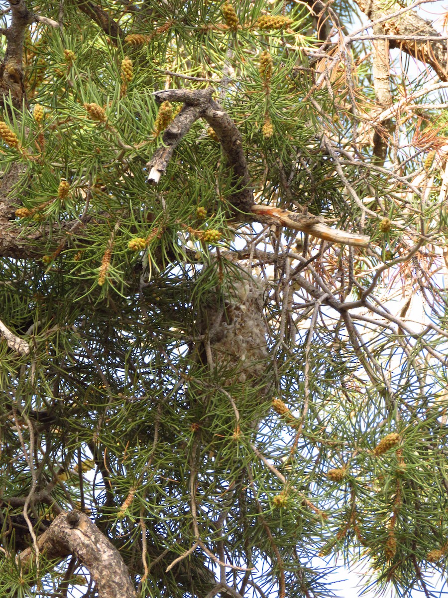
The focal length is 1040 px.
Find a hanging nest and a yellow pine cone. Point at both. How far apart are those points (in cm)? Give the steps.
Hanging nest: at (237, 331), depth ≈ 147.3 cm
Yellow pine cone: at (273, 22), depth ≈ 126.6 cm
Difference across the image ≈ 38.6 cm
Depth difference = 147.3 - 126.6 = 20.7 cm
Distance = √(difference across the image² + depth difference²) = √(38.6² + 20.7²) = 43.8 cm
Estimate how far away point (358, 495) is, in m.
1.221
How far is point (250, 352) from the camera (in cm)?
146.3
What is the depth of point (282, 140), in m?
1.392
